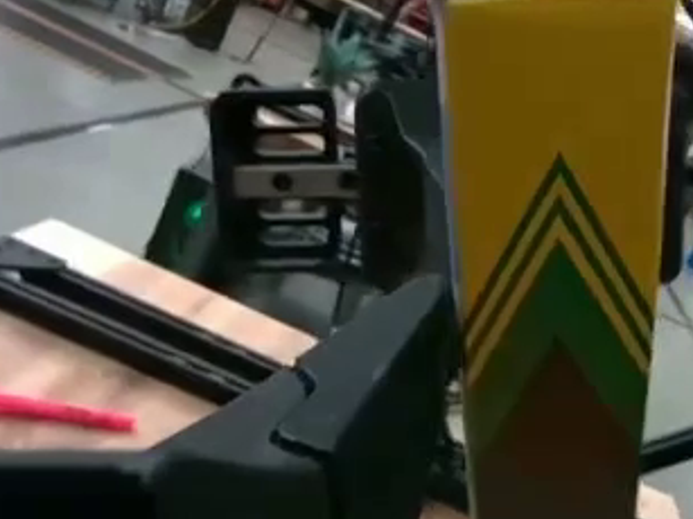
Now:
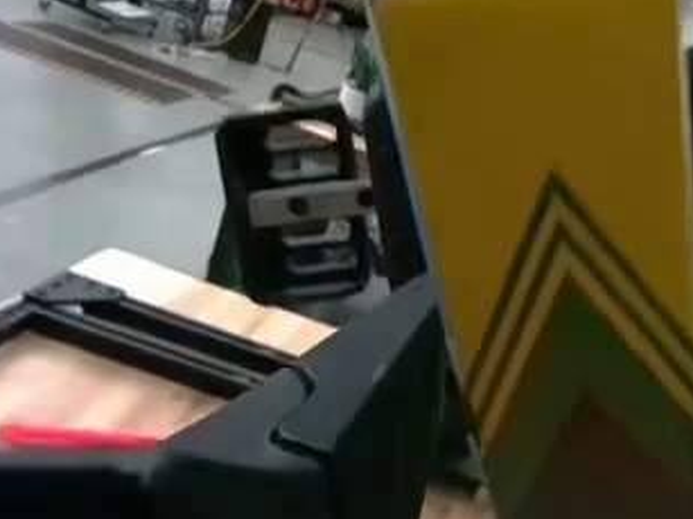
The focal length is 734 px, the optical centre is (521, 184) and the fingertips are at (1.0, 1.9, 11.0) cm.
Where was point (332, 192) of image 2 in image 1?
[315, 172]
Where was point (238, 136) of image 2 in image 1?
[230, 109]
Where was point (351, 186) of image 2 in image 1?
[333, 168]
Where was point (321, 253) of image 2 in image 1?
[294, 230]
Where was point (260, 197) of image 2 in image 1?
[245, 170]
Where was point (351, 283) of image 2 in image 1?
[320, 259]
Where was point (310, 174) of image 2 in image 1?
[294, 154]
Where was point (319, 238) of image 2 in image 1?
[293, 215]
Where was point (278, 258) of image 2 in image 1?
[252, 231]
